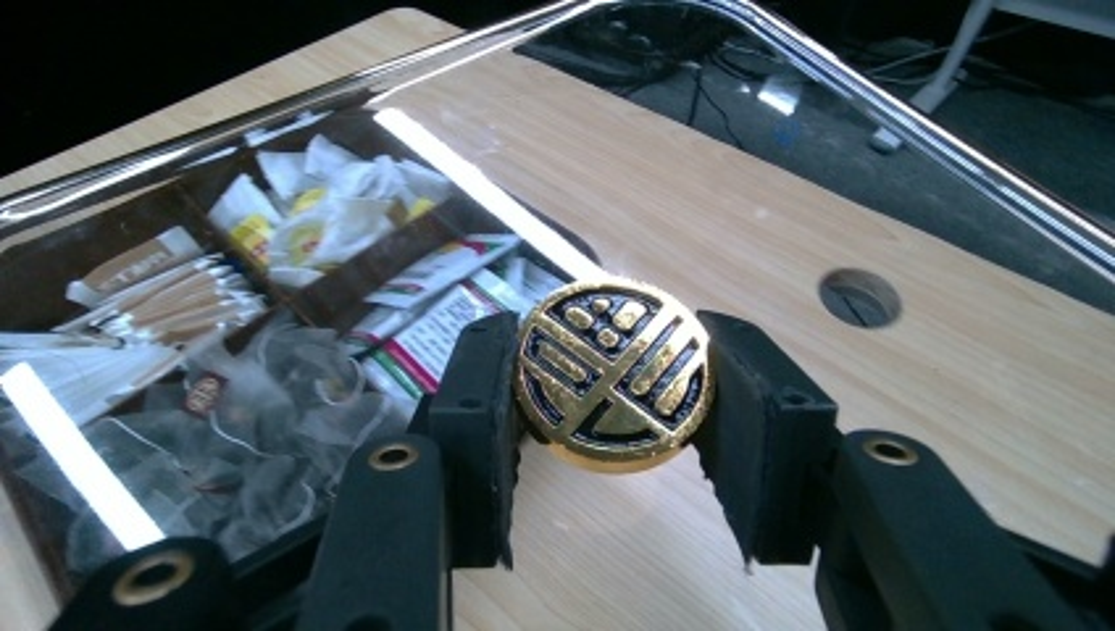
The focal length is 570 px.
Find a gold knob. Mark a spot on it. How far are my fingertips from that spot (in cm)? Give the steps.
Where the fingertips would meet: pixel (601, 348), depth ≈ 11.2 cm
Gold knob: pixel (614, 374), depth ≈ 9.0 cm
Forward = object depth - fingertip depth = 9.0 - 11.2 = -2.2 cm
Right of the fingertips ≈ 0.0 cm
Down from the fingertips ≈ 0.3 cm
Straight-line distance = √(forward² + right² + down²) = √((-2.2)² + 0.0² + 0.3²) = 2.2 cm
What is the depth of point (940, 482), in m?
0.062
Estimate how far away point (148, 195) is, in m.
0.333
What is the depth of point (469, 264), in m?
0.305
